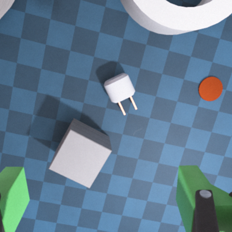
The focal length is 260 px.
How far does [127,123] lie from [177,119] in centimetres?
5.4

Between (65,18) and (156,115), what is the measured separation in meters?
0.134

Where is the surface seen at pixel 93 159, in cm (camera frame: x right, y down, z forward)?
(-2.0, 4.0, 23.6)

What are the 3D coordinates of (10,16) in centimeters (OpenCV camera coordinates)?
(-9.9, -9.4, 24.1)

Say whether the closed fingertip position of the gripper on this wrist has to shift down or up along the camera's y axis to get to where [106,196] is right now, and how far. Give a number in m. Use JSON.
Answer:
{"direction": "down", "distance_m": 0.055}

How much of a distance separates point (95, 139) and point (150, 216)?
5.07 inches

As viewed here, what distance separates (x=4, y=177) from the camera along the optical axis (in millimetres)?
123

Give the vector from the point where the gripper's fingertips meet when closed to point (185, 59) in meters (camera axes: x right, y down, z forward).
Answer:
(0.078, -0.093, 0.130)

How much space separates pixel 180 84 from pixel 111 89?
0.076 metres

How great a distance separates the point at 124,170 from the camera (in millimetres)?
287

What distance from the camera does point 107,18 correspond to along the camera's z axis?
24.9 centimetres

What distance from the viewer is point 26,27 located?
0.245m

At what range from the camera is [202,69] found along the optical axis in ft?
0.880

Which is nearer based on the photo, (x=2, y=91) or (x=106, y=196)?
(x=2, y=91)

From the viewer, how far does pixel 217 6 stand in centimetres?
20.8

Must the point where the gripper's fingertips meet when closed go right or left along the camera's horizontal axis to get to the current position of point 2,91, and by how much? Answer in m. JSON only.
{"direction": "left", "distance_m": 0.106}

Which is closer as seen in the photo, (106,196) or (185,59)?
(185,59)

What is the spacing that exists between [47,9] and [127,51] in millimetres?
86

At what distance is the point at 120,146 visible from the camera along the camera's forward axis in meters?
0.280

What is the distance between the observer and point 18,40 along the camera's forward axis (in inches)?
9.72

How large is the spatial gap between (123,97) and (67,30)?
0.085 metres

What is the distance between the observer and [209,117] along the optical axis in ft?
0.922

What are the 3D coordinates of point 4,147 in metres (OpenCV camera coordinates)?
(-0.117, 0.033, 0.270)
